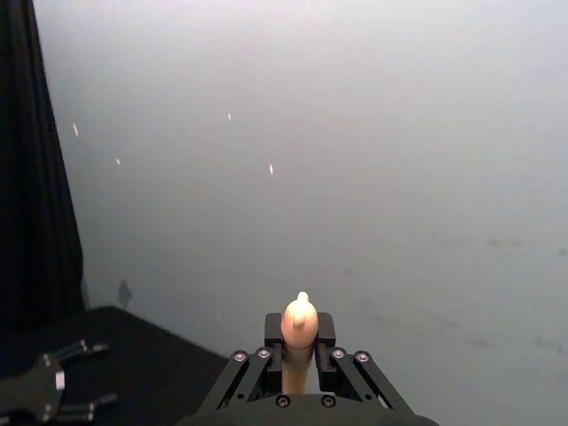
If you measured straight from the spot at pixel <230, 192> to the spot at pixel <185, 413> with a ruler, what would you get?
Around 347 millimetres, point to point.
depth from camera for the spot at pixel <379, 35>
It's 398 millimetres away.
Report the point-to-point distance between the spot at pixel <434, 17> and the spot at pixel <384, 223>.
Best guess: 232 millimetres.
